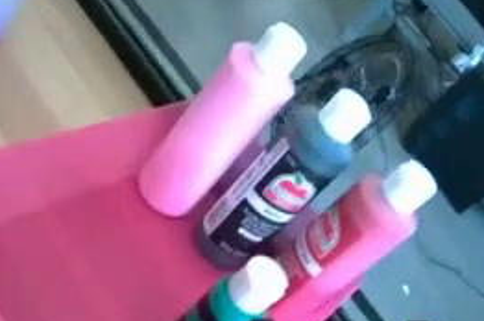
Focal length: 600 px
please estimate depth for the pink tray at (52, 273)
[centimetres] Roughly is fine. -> 37 centimetres.
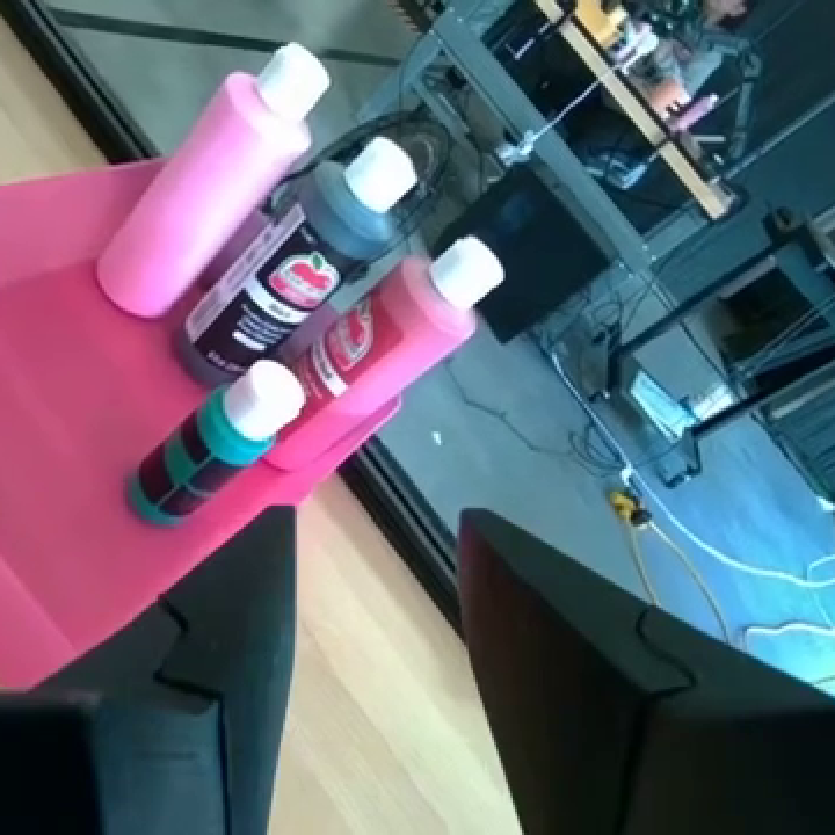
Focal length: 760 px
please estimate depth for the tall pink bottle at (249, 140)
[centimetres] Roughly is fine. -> 34 centimetres.
